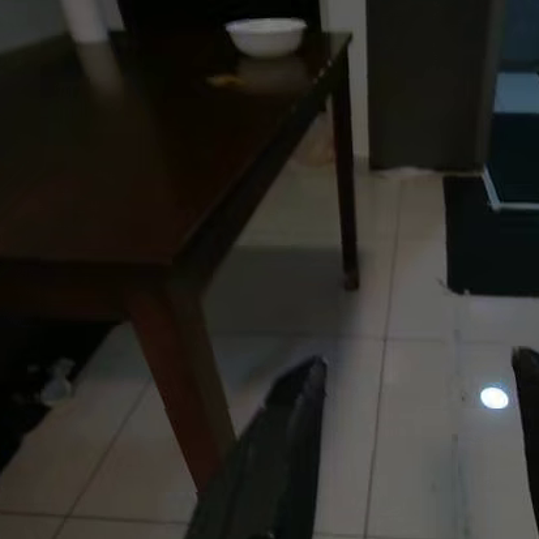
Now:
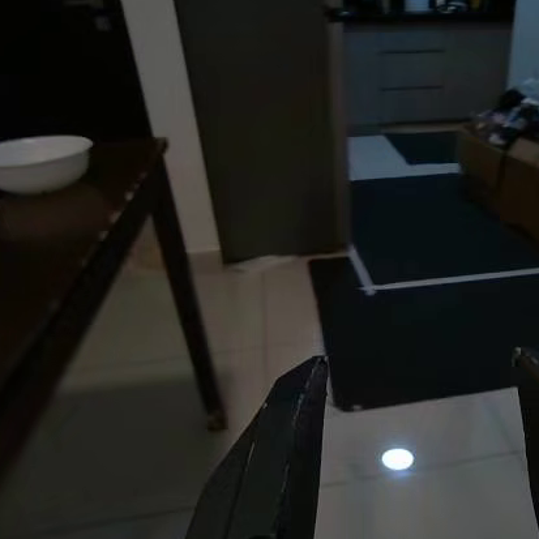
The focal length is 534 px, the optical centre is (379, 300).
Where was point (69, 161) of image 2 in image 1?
[290, 35]
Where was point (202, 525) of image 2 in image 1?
on the gripper
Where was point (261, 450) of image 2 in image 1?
on the gripper
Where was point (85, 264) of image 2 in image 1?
[303, 98]
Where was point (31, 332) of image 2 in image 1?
[277, 126]
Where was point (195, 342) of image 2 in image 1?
[346, 210]
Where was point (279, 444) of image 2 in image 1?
on the gripper
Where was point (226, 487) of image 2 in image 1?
on the gripper
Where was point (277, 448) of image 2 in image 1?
on the gripper
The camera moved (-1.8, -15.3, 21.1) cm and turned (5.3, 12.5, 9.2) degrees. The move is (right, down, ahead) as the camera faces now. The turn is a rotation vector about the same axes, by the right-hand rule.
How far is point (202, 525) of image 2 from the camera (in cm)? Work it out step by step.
Same point in image 1: it moves with the camera, so can't triangulate
Estimated depth ≈ 7.0 cm
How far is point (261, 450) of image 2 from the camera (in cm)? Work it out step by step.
Same point in image 1: it moves with the camera, so can't triangulate
Estimated depth ≈ 7.8 cm
